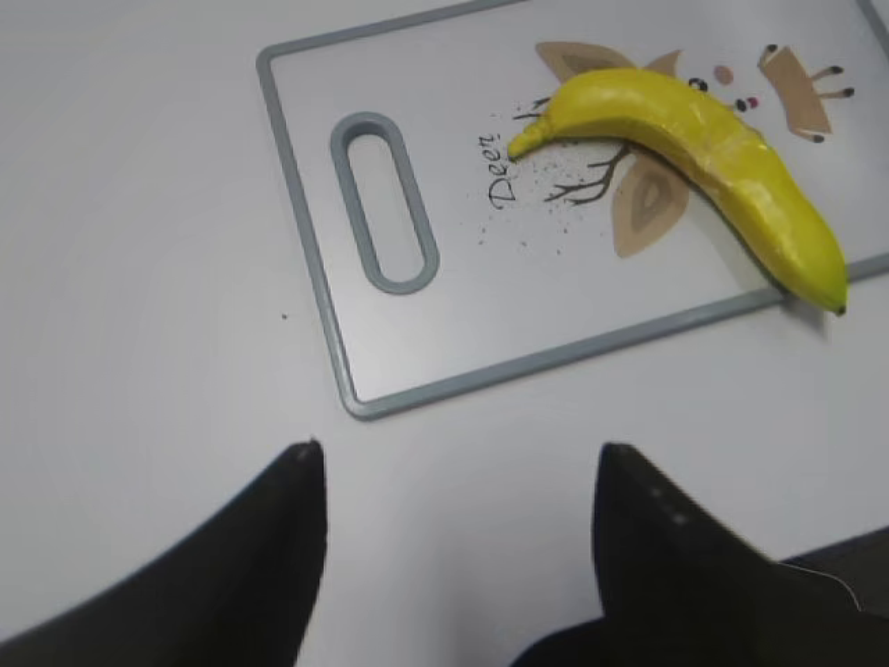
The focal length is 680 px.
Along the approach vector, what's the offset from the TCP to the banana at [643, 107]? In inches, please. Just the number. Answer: 10.5
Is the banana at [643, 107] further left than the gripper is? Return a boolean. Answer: false
